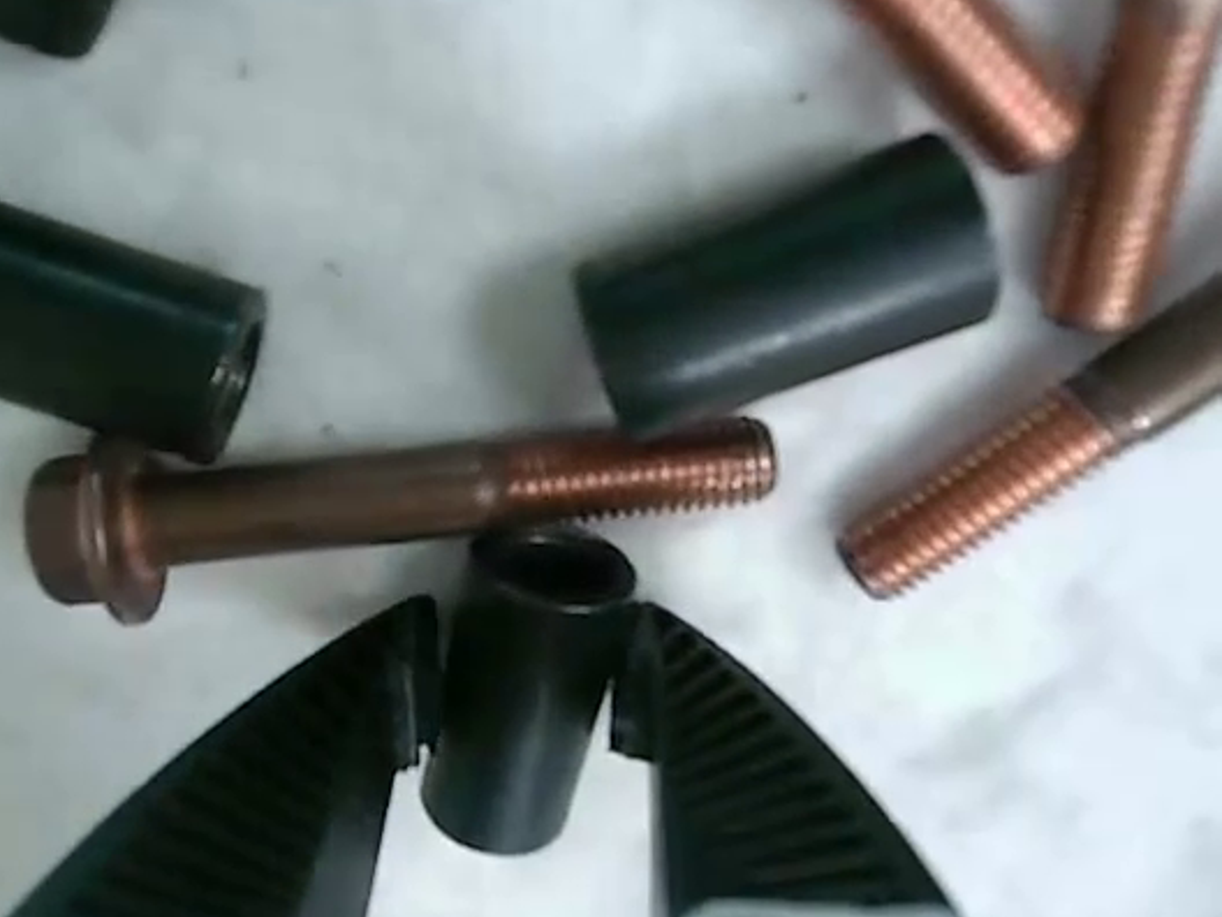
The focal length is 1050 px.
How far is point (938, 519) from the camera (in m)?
0.115
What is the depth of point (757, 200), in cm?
10.7
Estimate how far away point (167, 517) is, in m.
0.116
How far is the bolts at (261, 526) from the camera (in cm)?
11.5
